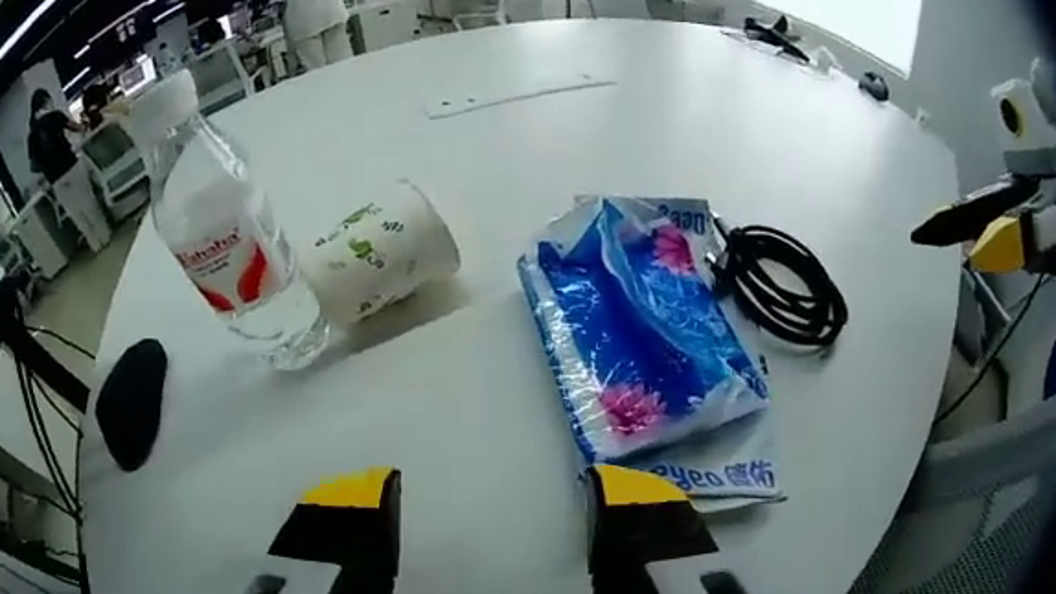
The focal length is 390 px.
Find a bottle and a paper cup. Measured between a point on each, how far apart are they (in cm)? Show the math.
Bottle: at (214, 219), depth ≈ 13.0 cm
Paper cup: at (394, 243), depth ≈ 19.9 cm
Difference in the image plane ≈ 6.5 cm
Depth difference = 19.9 − 13.0 = 6.9 cm
Total distance = √(difference in the image plane² + depth difference²) = √(6.5² + 6.9²) = 9.5 cm
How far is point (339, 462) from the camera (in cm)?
17.6
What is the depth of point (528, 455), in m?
0.17
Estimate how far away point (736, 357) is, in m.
0.18
